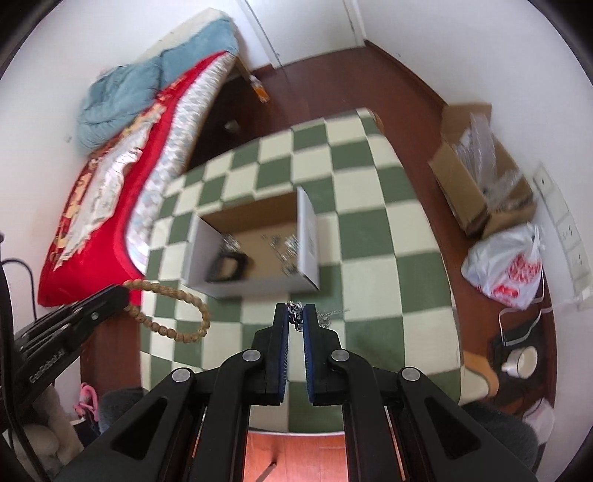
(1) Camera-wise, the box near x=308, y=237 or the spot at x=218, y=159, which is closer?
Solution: box near x=308, y=237
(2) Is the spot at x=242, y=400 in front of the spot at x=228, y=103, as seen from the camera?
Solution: yes
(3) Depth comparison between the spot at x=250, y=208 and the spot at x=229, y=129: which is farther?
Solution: spot at x=229, y=129
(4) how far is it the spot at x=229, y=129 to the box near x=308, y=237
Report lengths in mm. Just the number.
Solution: 1407
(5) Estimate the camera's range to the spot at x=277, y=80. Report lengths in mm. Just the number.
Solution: 1538
